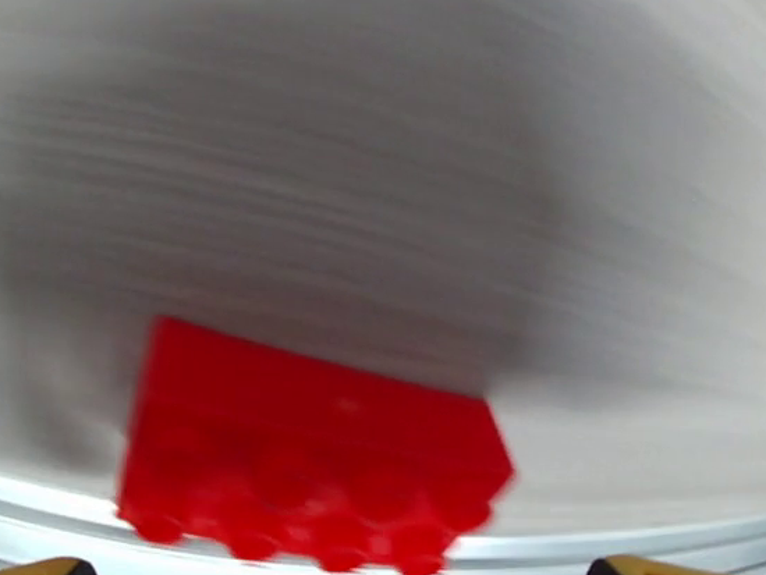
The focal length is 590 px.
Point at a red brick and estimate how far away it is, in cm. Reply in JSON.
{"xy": [307, 458], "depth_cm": 8.4}
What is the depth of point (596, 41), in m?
0.07
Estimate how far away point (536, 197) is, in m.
0.08
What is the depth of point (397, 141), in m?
0.08
